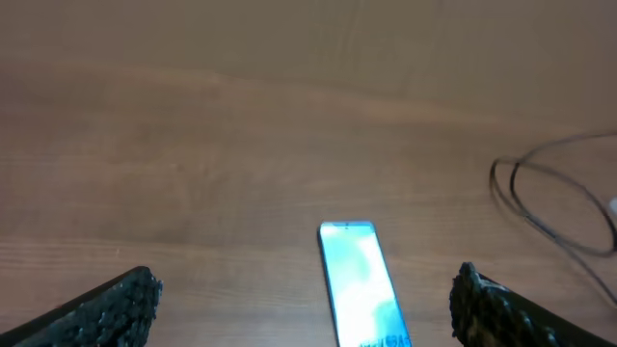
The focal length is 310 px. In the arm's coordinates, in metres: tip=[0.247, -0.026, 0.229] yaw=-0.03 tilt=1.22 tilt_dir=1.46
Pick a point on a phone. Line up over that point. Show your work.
Phone: at (367, 314)
Going straight down, the gripper lands: below the picture
Offset right in the picture ≈ 0.113 m
Offset up in the picture ≈ 0.076 m
Picture right, in the arm's axes = (cos(yaw), sin(yaw)) = (cos(-0.03), sin(-0.03)) = (1.000, -0.030)
Picture up, in the arm's axes = (-sin(yaw), cos(yaw)) = (0.030, 1.000)
Move = offset right · picture right + offset up · picture up = 0.113 · (1.000, -0.030) + 0.076 · (0.030, 1.000) = (0.115, 0.073) m
Goal = tip + move = (0.247, -0.026) + (0.115, 0.073) = (0.362, 0.047) m
Distance to move = √(0.115² + 0.073²) = 0.136 m
Already lined up (within 0.02 m)? 0.136 ≥ 0.02, so no
